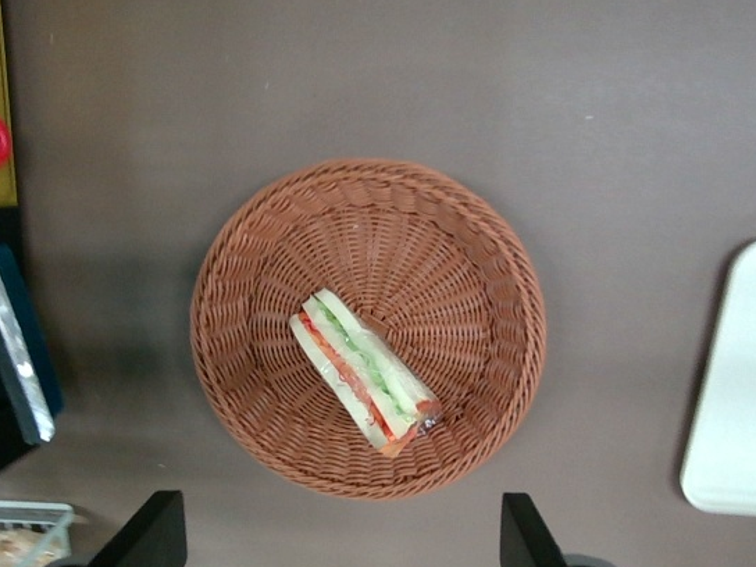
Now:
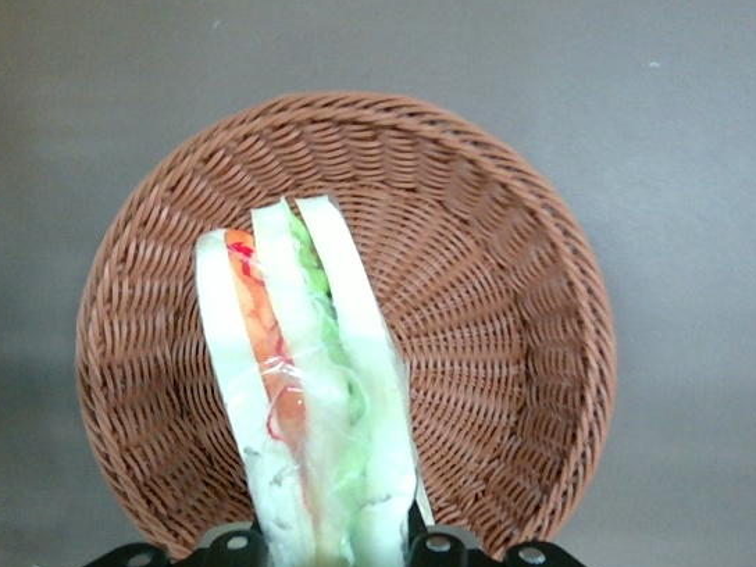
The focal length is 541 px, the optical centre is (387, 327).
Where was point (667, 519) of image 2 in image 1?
[585, 429]
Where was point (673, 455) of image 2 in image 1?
[590, 388]
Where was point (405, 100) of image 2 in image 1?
[409, 165]
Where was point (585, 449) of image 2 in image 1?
[525, 391]
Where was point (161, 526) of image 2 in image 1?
[252, 440]
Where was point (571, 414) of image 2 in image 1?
[517, 368]
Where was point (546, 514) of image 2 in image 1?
[499, 430]
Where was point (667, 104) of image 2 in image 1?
[597, 147]
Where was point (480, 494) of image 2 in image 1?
[459, 415]
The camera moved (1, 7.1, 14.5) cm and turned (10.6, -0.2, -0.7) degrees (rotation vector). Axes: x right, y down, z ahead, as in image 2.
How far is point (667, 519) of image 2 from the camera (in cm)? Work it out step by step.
In image 1: (585, 429)
Lens distortion: small
With the camera's turn undone = (585, 429) rotated by (-10.6, 0.2, 0.7) degrees = (596, 541)
Disparity in x = 596 - 667 = -71 px
Pixels from centre = 596 - 387 = 209 px
Depth = (focal length · move right - pixels from centre · move ahead) / disparity = (541 · 1 - 209 · 14.5) / (-71) = (541 - 3030.5) / (-71) = -2489.5 / (-71) = 35.1 cm
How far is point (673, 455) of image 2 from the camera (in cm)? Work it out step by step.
In image 1: (590, 388)
Lens distortion: small
With the camera's turn undone = (590, 388) rotated by (-10.6, 0.2, 0.7) degrees = (599, 496)
Disparity in x = 599 - 673 = -74 px
Pixels from centre = 599 - 387 = 212 px
Depth = (focal length · move right - pixels from centre · move ahead) / disparity = (541 · 1 - 212 · 14.5) / (-74) = (541 - 3074) / (-74) = -2533 / (-74) = 34.2 cm
